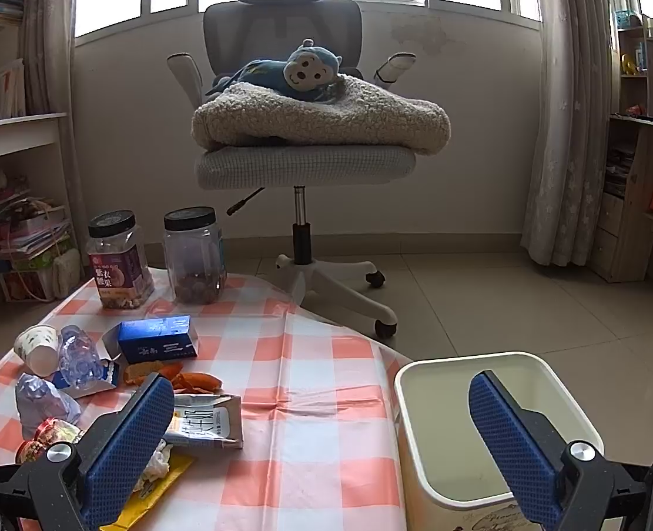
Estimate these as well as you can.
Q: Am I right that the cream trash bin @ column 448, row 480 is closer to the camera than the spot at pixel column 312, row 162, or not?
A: yes
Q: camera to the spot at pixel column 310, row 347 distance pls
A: Roughly 503 mm from the viewpoint.
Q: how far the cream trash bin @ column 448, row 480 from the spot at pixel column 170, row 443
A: I'd say 427 mm.
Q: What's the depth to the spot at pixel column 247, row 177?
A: 664 mm or so.
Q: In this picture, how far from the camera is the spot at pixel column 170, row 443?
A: That's 301 mm.
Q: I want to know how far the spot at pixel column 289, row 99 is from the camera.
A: About 676 mm from the camera.
